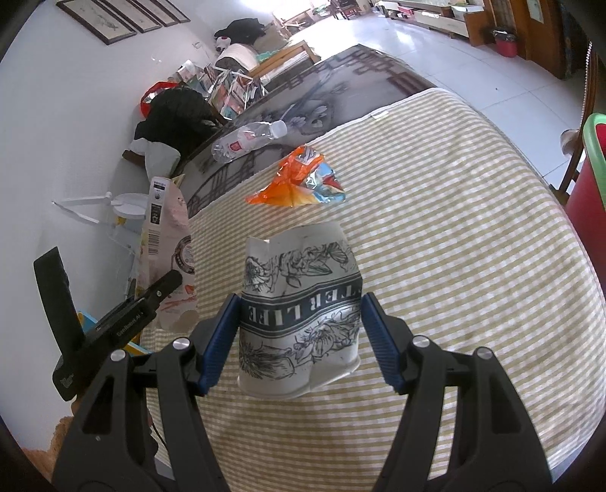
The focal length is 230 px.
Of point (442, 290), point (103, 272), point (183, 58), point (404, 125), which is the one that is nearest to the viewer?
point (442, 290)

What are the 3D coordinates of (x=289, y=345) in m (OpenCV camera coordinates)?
(-0.005, 0.047, 0.094)

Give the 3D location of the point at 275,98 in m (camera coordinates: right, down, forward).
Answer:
(-0.068, -0.365, 0.533)

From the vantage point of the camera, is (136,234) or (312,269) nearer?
(312,269)

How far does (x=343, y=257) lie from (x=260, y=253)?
1.52 inches

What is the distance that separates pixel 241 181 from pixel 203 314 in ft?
0.807

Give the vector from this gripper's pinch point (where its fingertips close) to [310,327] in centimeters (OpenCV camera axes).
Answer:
(0.3, 0.4, -3.1)

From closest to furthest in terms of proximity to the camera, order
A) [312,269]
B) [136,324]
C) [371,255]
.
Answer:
[312,269] < [136,324] < [371,255]

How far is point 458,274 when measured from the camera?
0.167 m

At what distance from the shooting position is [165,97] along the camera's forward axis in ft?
2.232

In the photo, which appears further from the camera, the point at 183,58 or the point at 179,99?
the point at 183,58

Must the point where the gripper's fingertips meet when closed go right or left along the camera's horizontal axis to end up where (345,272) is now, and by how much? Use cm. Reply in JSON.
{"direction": "right", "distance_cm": 1.9}

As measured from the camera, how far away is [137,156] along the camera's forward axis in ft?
2.338

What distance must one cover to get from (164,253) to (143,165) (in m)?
0.804

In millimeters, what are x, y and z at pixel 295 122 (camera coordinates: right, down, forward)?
(-11, -224, 415)

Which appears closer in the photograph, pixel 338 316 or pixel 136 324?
pixel 338 316

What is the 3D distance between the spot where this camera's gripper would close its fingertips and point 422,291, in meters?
0.117

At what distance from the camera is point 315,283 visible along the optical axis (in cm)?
10.0

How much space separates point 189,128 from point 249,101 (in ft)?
2.360

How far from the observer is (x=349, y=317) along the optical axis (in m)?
0.106

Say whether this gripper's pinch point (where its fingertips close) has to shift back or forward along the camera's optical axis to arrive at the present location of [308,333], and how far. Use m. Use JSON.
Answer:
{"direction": "back", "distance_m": 0.031}

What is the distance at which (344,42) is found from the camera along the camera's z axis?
7.579 feet

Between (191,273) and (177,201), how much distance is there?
80 mm

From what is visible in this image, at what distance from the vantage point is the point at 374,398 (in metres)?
0.159

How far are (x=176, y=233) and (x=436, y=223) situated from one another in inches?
10.33

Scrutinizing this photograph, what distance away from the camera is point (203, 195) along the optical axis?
490 millimetres

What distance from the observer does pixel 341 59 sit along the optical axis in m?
0.460
